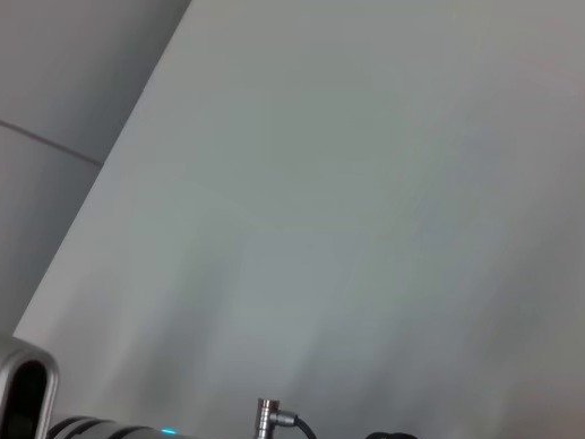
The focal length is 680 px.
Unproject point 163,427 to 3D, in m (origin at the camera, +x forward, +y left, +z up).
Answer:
(0.499, 0.093, -0.150)

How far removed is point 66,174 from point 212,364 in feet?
0.898

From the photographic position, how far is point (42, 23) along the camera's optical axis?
0.593 m

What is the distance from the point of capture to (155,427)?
1.655 feet

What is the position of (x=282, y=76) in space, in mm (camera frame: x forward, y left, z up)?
(528, 8, 110)

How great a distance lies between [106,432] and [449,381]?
192 mm

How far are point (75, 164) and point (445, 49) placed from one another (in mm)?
381

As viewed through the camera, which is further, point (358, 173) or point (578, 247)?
point (358, 173)

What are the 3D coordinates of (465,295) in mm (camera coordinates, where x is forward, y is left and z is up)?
(375, -95, -42)

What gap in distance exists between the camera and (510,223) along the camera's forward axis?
1.216 feet

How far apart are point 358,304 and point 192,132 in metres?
0.239

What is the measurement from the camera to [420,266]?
1.313 feet

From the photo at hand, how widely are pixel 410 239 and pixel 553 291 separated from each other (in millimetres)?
92

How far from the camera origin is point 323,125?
48.4 centimetres

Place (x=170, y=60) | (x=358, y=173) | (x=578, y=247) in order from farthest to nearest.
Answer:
(x=170, y=60) > (x=358, y=173) > (x=578, y=247)

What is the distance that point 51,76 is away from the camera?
616mm

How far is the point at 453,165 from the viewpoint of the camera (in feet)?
1.329

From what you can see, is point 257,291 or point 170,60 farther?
point 170,60

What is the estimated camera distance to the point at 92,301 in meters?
0.602

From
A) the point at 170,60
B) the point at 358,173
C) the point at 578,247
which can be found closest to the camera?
the point at 578,247

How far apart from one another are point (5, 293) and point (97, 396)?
0.175m

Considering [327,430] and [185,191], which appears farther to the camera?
[185,191]

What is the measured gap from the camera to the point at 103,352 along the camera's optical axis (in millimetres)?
570
